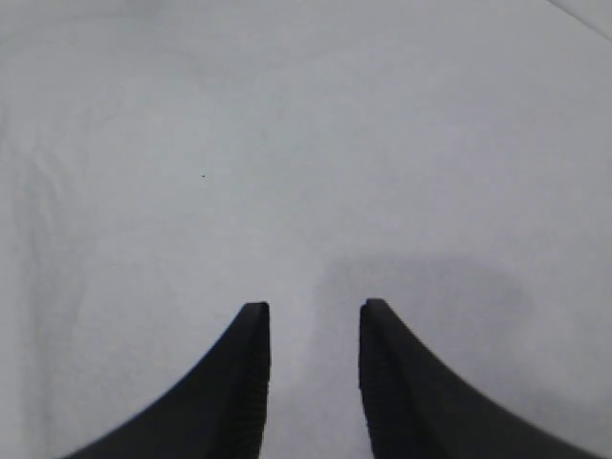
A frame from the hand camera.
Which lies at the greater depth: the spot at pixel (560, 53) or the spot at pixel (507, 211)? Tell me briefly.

The spot at pixel (560, 53) is more distant.

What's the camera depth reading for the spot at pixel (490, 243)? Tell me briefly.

It's about 22.3 centimetres away.

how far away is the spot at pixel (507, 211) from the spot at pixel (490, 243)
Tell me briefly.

My estimate is 2.3 centimetres.

